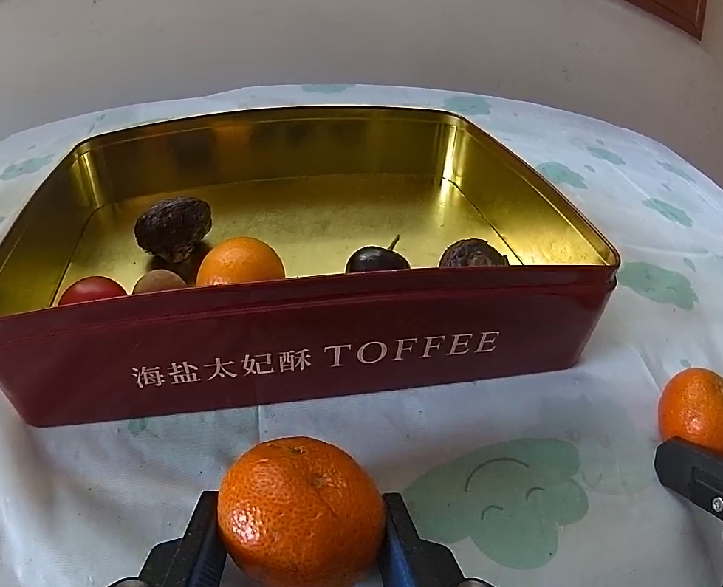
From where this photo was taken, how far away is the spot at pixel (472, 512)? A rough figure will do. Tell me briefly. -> I'd say 124 mm.
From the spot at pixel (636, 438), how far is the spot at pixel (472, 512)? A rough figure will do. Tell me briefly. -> About 82 mm.
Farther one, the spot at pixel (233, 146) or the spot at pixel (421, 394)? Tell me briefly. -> The spot at pixel (233, 146).
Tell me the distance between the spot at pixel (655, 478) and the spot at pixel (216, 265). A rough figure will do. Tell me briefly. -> Close to 184 mm.
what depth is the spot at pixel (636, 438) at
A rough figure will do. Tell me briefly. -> It's roughly 151 mm from the lens.
